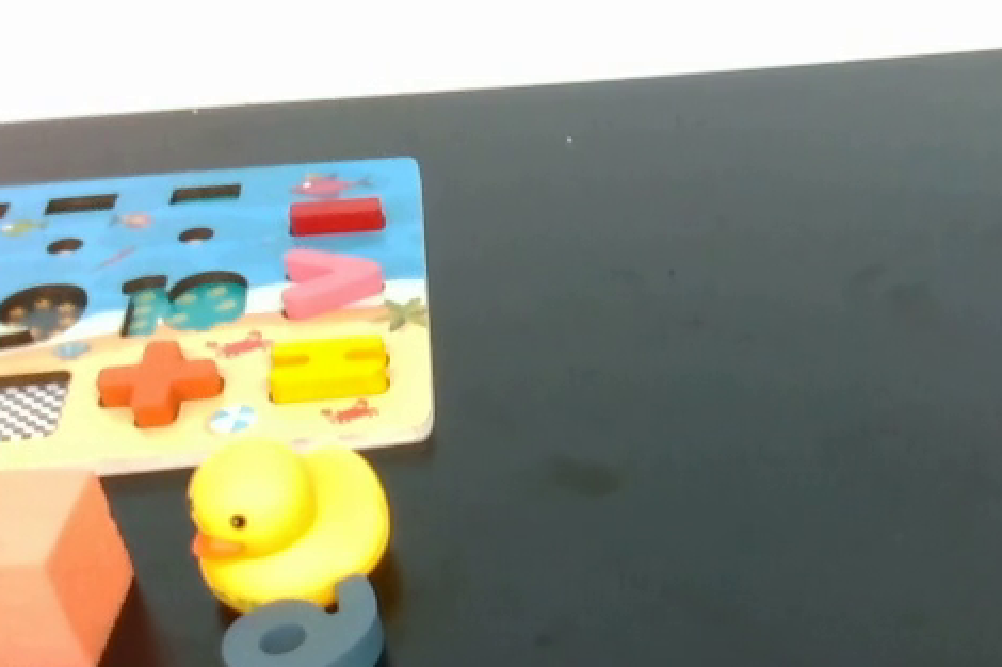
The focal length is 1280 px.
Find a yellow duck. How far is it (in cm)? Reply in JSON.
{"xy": [288, 523], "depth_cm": 29.8}
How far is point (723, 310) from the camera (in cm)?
41.6
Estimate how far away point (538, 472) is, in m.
0.352
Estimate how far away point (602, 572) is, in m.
0.323
